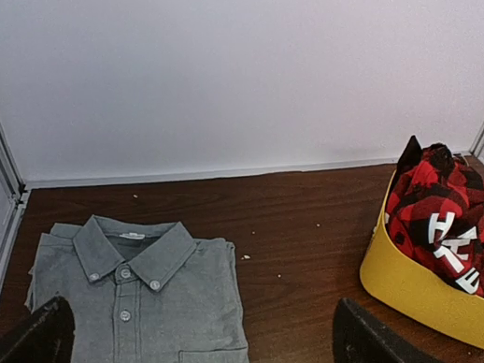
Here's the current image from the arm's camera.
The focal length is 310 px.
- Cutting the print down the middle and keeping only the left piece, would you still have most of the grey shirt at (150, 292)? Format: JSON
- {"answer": "yes"}
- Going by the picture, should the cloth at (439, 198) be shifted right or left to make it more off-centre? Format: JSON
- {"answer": "right"}
